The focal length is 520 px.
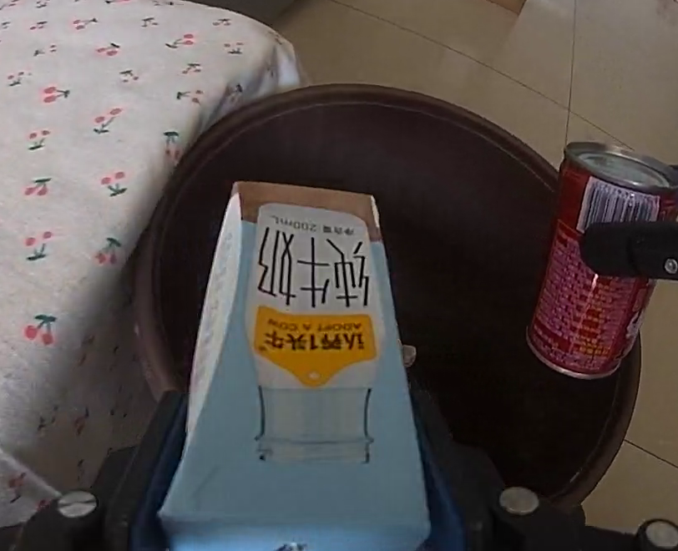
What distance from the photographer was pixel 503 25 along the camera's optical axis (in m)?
0.990

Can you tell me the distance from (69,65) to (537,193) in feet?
0.912

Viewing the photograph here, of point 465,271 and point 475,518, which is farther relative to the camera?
point 465,271

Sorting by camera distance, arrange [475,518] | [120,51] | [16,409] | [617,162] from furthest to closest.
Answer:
[120,51] > [617,162] > [16,409] > [475,518]

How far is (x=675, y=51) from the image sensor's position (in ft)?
4.276

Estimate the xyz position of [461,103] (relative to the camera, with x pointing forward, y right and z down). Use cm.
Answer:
(77.6, 19.9, -27.5)

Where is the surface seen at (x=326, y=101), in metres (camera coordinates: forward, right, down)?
(0.284, -0.006, -0.100)

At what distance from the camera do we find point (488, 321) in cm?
37.4

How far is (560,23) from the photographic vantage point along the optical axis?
3.585ft

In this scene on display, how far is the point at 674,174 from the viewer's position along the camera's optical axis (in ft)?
0.531

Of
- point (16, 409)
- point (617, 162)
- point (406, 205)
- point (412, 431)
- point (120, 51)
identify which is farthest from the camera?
point (406, 205)

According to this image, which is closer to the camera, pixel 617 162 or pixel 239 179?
pixel 617 162

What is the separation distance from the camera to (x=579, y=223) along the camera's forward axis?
0.167 meters

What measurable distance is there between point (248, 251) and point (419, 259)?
0.274 meters

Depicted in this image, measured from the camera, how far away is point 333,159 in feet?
1.044

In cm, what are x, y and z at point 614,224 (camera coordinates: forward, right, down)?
(15.4, 9.2, -1.7)

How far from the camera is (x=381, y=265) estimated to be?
0.449 feet

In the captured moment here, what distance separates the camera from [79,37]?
0.241 m

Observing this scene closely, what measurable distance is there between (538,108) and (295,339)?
0.862 m

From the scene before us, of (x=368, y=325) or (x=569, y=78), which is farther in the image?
(x=569, y=78)

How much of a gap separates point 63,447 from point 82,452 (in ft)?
0.079

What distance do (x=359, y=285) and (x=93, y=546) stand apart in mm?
85

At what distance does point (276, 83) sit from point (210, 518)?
0.826ft
